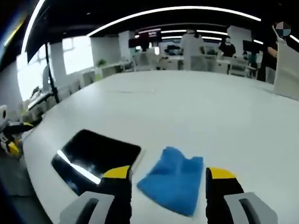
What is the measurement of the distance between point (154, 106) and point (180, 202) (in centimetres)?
31.5

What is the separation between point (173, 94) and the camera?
0.479 meters

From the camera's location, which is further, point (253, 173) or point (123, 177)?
point (253, 173)

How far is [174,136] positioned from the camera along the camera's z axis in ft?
0.832

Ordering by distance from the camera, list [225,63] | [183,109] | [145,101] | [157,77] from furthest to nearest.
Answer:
[225,63] → [157,77] → [145,101] → [183,109]

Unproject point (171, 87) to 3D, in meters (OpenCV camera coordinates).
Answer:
(0.111, -0.131, 0.571)

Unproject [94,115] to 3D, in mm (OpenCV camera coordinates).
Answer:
(-217, 9, 407)

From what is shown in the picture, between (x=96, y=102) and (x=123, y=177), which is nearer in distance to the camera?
(x=123, y=177)

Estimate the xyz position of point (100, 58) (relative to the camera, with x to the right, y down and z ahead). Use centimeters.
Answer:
(-251.4, -265.8, 491.0)

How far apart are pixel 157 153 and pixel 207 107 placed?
24.0 cm

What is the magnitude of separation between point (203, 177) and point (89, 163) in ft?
0.738

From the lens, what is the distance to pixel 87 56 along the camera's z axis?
4.344 meters

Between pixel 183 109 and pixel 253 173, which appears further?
pixel 183 109

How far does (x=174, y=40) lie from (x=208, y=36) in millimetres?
1754

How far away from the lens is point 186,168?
0.160m

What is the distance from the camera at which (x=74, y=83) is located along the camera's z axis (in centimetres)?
403.4

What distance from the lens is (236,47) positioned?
3.364 meters

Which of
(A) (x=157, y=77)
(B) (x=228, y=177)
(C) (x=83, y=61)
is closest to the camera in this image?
(B) (x=228, y=177)

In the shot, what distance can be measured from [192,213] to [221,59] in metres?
3.206

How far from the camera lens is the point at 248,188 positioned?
10.1 centimetres

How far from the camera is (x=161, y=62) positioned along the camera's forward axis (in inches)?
83.98

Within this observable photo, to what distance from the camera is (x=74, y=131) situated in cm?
32.3

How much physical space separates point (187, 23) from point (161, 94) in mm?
5893
